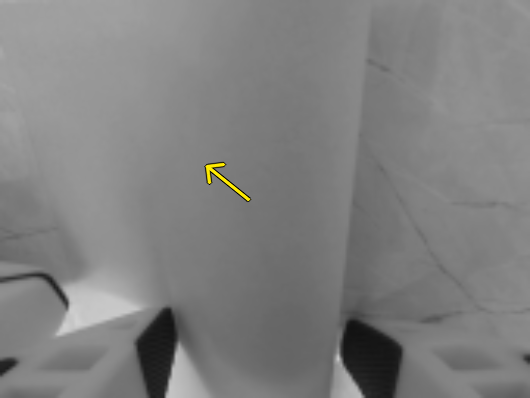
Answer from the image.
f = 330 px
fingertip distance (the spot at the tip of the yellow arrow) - 5.0 centimetres
